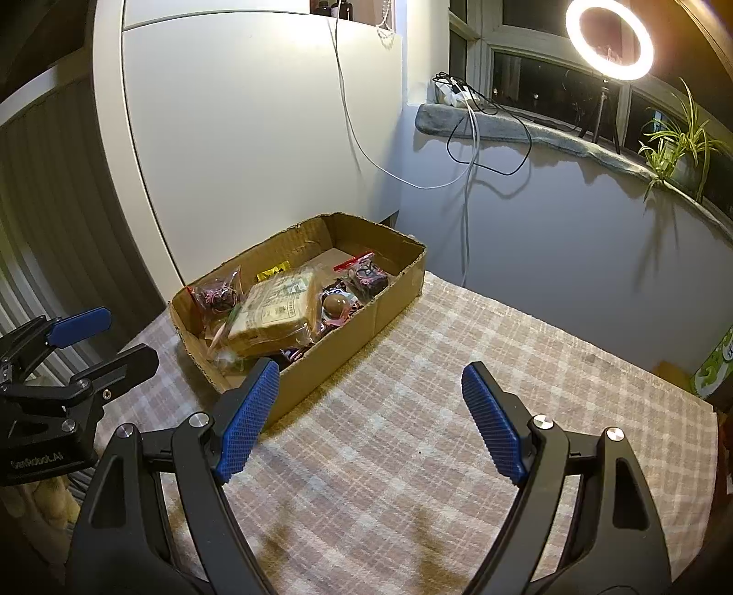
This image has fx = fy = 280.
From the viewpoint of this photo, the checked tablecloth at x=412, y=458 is 19.8cm away.
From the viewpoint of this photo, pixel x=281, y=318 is 24.2cm away.
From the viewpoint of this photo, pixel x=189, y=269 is 35.8cm away.
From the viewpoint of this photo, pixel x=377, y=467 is 19.2cm away.
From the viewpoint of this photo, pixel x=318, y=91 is 40.9cm away.
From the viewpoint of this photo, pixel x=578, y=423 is 19.9cm away.
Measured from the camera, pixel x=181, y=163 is 28.4cm away.
